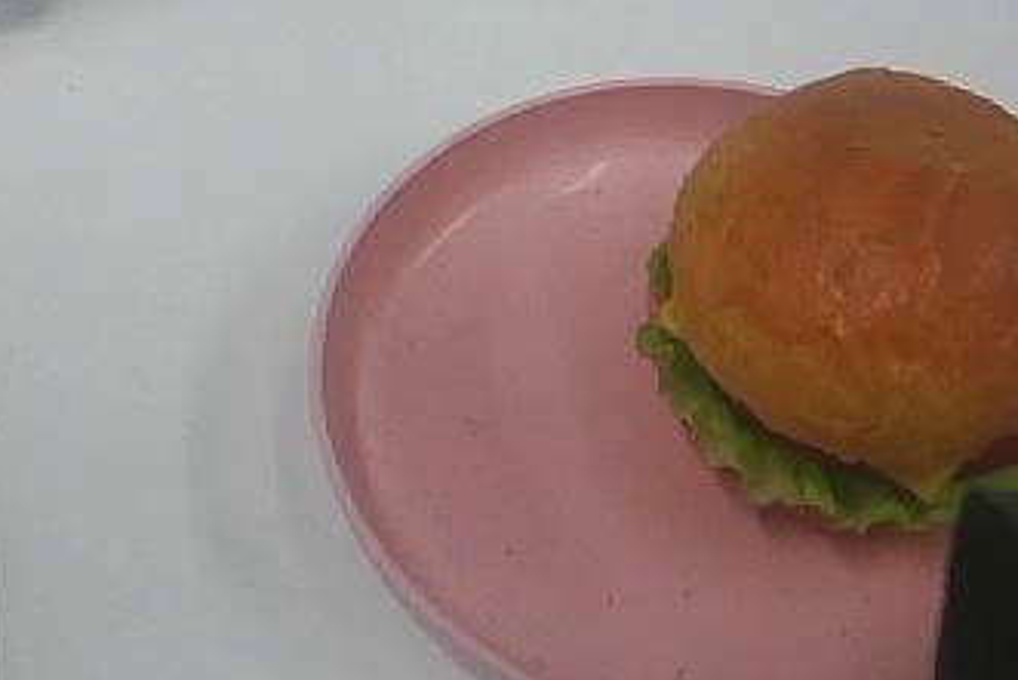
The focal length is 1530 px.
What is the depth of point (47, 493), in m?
0.385
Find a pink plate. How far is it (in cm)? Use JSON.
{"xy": [509, 456], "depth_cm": 38.5}
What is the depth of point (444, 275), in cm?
42.3
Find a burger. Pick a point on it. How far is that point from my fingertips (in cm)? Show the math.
Where the fingertips would meet: at (480, 587), depth ≈ 12.0 cm
Burger: at (884, 278), depth ≈ 31.4 cm
Ahead = object depth − fingertip depth = 31.4 − 12.0 = 19.4 cm
Right of the fingertips ≈ 8.3 cm
Down from the fingertips ≈ -1.3 cm
Straight-line distance = √(ahead² + right² + down²) = √(19.4² + 8.3² + (-1.3)²) = 21.1 cm
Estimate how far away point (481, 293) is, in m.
0.419
